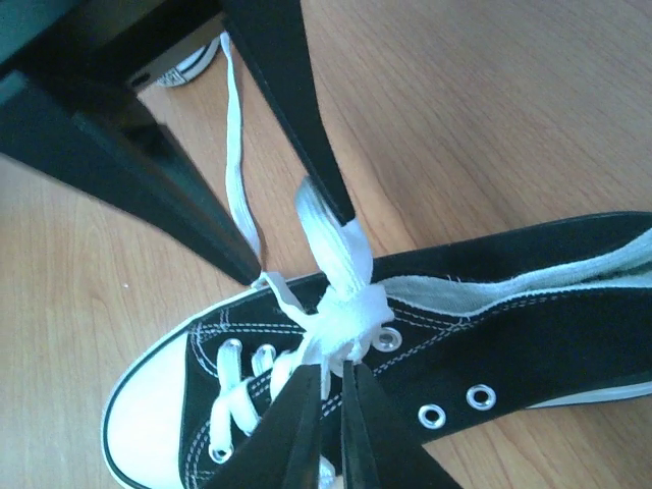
Of pixel [34, 196] and pixel [482, 284], the lower depth value goes to pixel [482, 284].
Of pixel [214, 360] and pixel [605, 288], nearest the camera position is pixel [605, 288].
The photo places pixel [211, 356] at a depth of 172 mm.
From the lens, pixel [205, 459] is about 153 mm away.
The z-distance from the camera to pixel [184, 78] is 303 mm.
